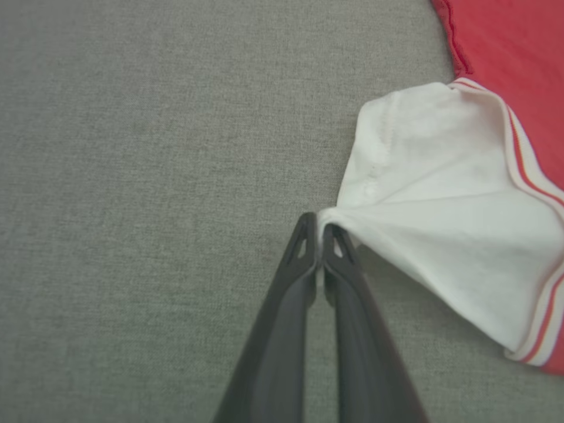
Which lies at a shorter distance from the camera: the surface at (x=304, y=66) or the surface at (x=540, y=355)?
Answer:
The surface at (x=540, y=355).
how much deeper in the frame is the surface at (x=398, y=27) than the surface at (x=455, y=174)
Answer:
43 millimetres.
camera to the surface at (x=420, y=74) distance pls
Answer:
169 millimetres.
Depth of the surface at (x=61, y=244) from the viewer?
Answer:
143 millimetres.
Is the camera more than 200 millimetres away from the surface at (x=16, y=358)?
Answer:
No.
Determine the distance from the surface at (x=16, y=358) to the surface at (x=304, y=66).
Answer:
205 millimetres.
